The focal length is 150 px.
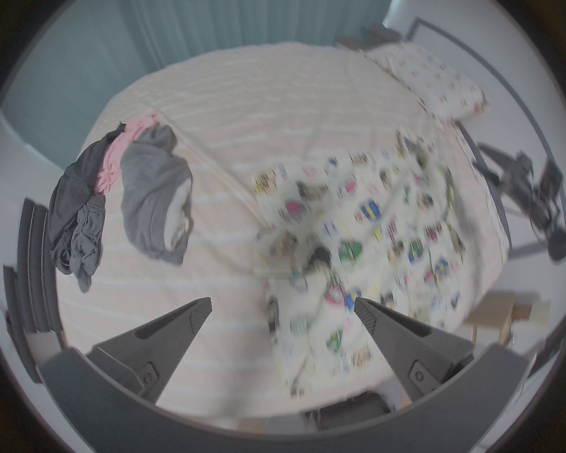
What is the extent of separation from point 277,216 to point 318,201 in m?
0.076

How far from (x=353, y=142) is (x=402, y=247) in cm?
25.0

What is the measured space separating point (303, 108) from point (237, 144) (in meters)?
0.204

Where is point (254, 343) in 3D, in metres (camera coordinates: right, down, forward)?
(-0.045, 0.189, 0.208)

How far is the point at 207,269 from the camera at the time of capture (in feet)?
0.770

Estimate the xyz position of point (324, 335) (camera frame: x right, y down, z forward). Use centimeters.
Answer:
(6.9, 17.7, 21.0)

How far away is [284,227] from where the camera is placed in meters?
0.219

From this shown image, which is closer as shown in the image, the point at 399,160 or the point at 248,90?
the point at 399,160

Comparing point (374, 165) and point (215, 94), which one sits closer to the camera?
point (374, 165)

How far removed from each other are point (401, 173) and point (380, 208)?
0.127 metres

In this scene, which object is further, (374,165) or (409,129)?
(409,129)

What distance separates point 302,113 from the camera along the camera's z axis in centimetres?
32.8

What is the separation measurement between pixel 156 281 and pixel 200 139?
0.317 m

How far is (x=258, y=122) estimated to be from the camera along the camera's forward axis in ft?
1.037

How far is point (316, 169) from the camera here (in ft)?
0.899

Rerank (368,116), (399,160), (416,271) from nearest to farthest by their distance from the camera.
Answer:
1. (416,271)
2. (399,160)
3. (368,116)

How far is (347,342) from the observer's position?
0.204 metres

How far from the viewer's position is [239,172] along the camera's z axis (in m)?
0.278

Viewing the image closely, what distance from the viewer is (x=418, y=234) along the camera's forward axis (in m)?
0.250

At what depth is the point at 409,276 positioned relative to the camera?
0.801ft

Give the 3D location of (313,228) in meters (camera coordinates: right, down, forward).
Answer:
(0.051, 0.004, 0.244)

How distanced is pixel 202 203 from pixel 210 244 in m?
0.080

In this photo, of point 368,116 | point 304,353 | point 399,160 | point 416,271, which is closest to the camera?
point 304,353
